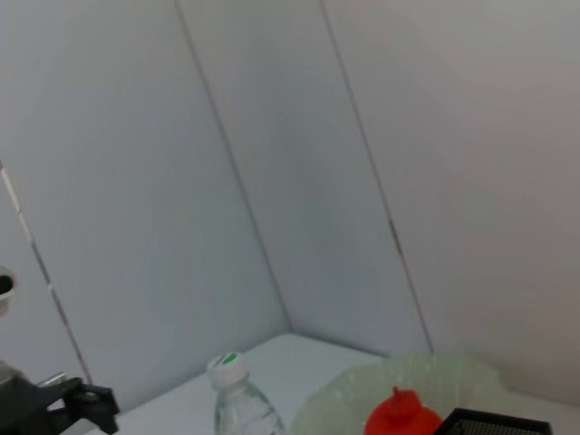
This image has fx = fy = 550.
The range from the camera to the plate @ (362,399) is 24.7 in.
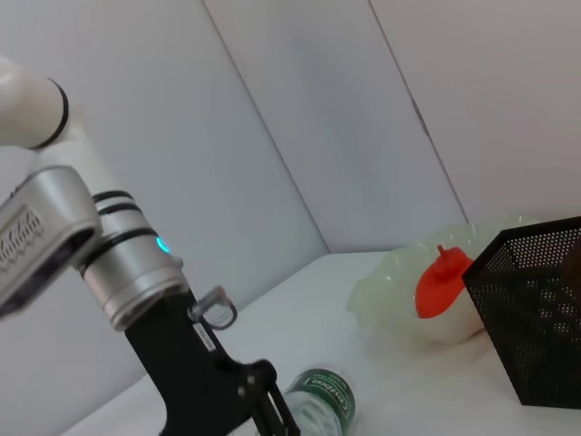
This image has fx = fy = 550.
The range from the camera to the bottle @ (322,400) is 17.2 in.
